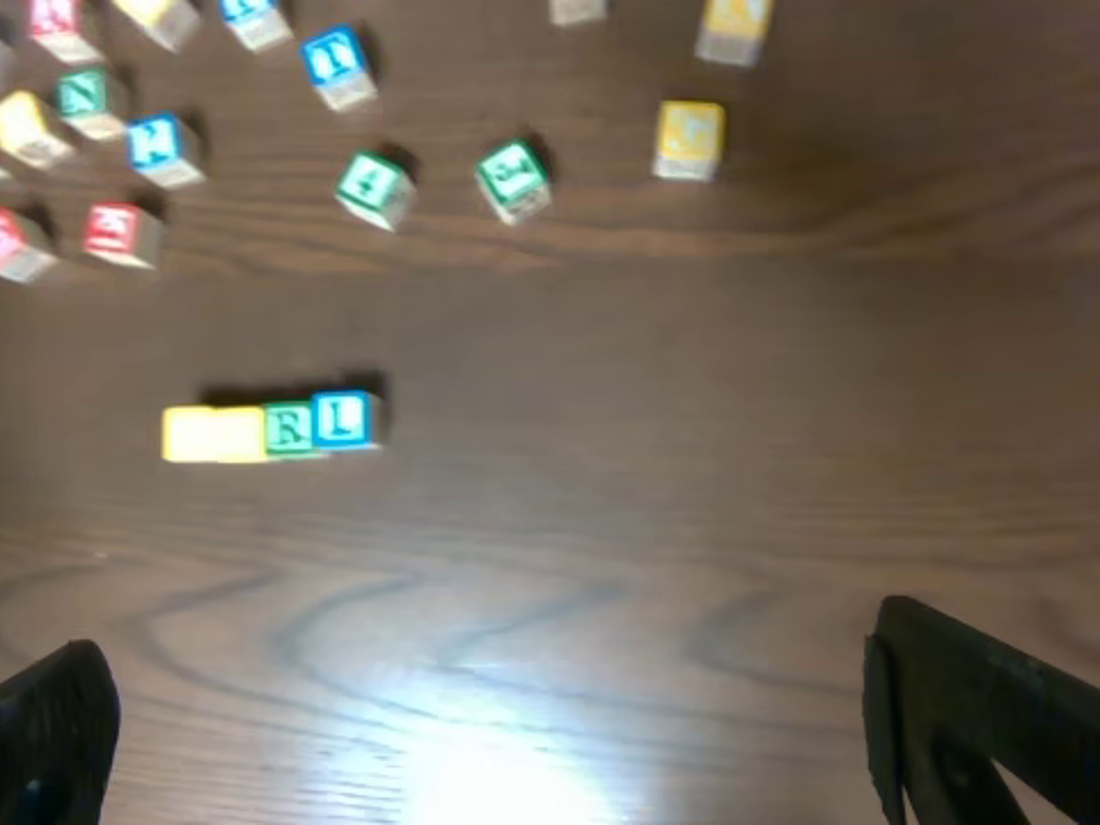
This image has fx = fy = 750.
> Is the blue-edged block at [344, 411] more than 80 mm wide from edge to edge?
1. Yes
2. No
2
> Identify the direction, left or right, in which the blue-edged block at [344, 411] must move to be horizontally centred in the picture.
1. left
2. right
2
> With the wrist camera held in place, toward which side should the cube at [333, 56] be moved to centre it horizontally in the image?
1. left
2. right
2
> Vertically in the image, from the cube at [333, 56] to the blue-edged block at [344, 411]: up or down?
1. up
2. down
2
